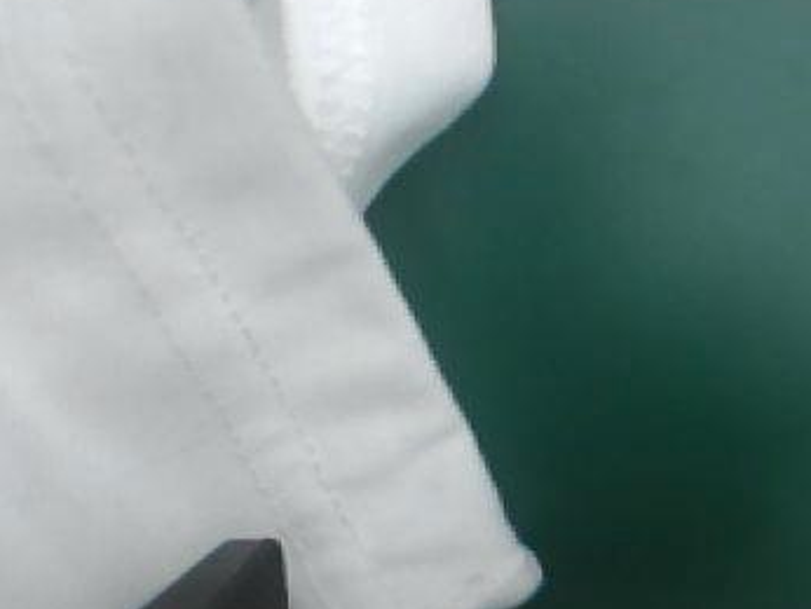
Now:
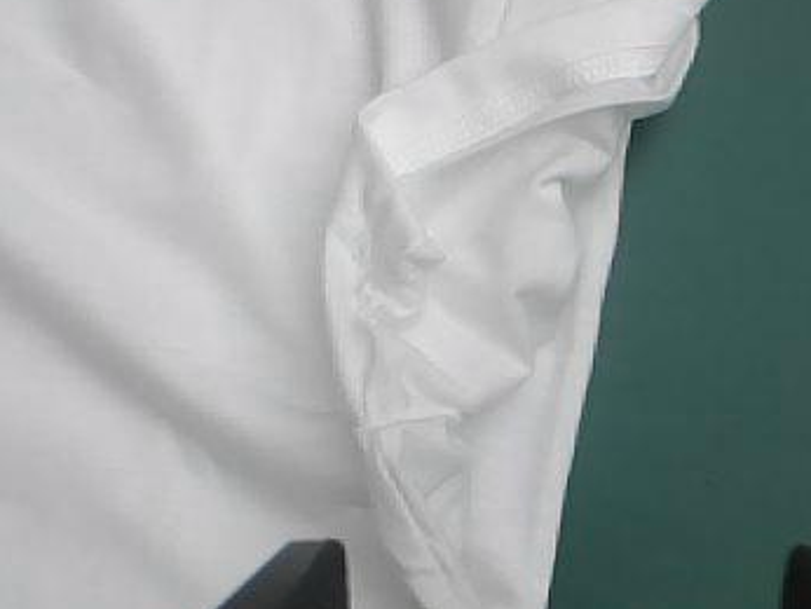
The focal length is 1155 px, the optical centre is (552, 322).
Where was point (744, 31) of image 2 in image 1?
out of view
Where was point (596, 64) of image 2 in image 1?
out of view
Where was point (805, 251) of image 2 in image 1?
[720, 131]
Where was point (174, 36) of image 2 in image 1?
out of view
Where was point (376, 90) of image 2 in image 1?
out of view
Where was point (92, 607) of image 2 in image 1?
out of view
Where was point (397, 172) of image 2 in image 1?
out of view
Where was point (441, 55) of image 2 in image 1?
out of view
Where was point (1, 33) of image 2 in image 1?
out of view
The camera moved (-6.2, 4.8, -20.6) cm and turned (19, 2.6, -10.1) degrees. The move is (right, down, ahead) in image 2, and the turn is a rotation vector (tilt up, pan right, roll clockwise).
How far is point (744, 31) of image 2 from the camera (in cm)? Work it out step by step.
In image 1: out of view, so can't triangulate
Estimated depth ≈ 35.4 cm
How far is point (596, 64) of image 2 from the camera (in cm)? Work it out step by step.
In image 1: out of view, so can't triangulate
Estimated depth ≈ 32.6 cm
